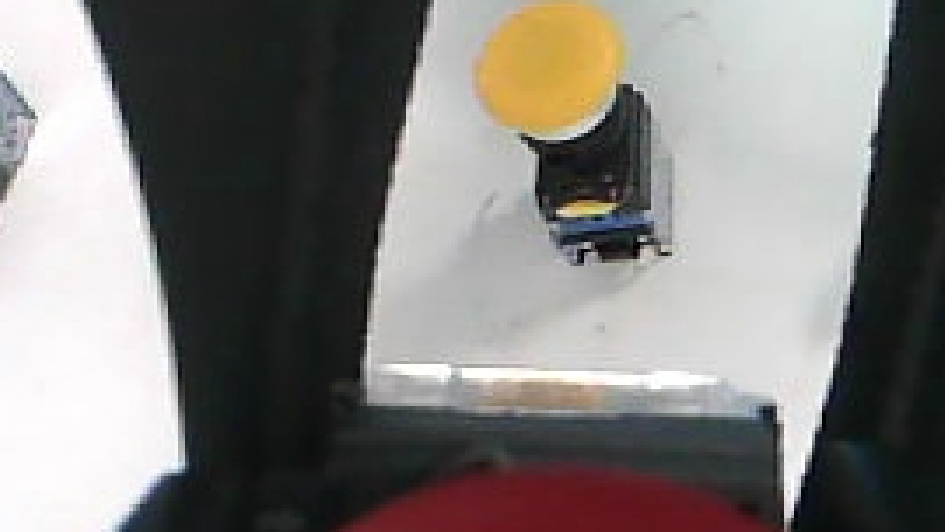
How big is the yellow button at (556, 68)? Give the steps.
True size ≈ 3.5 cm
Edges: (477, 68), (621, 68)
Size in the image = 621 - 477 = 144 px
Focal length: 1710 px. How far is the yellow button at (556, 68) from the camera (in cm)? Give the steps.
Depth = focal length · true size / size in the image = 1710 · 3.5 / 144 = 41.6 cm
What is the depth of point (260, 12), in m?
0.11
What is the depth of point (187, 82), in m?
0.11
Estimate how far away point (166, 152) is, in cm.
11.6
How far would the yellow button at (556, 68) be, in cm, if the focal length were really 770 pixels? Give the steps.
Depth = focal length · true size / size in the image = 770 · 3.5 / 144 = 18.7 cm
